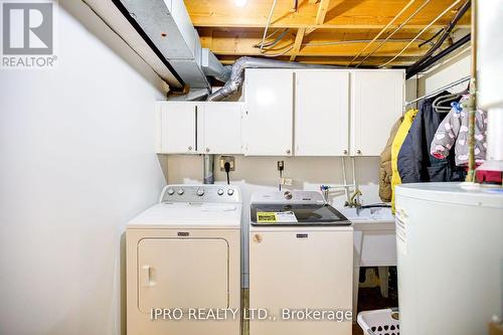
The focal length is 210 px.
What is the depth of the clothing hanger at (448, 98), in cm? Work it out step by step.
Endpoints: (432, 105), (468, 91)
Real size ≈ 27.9 cm
Apparent size = √((468 − 432)² + (105 − 91)²) = 39 px
Distance = focal length × real size / apparent size = 210 × 27.9 / 39 = 150.2 cm
